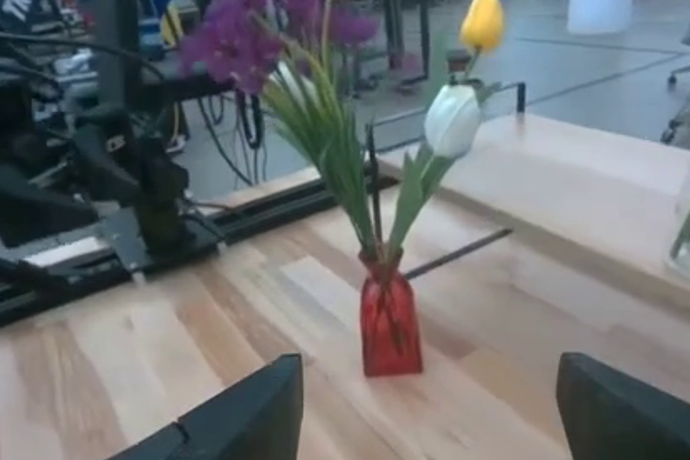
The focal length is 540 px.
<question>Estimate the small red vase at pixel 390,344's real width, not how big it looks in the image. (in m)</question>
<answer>Around 0.046m</answer>
